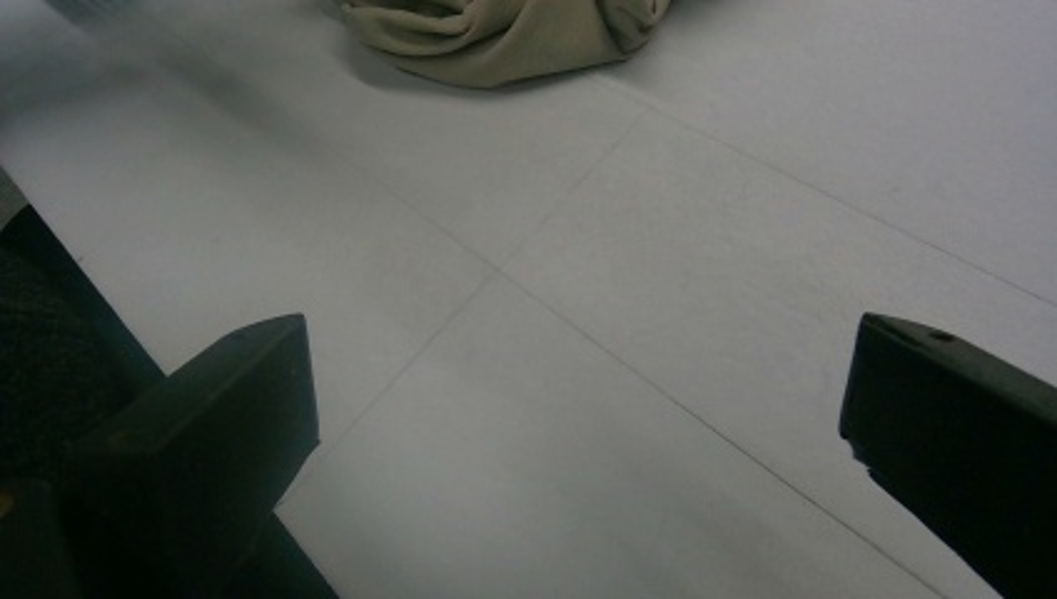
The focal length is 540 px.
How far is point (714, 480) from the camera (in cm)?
15.5
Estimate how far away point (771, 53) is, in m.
0.220
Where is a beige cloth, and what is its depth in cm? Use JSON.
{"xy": [467, 43], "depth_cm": 22.0}
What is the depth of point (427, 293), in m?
0.198
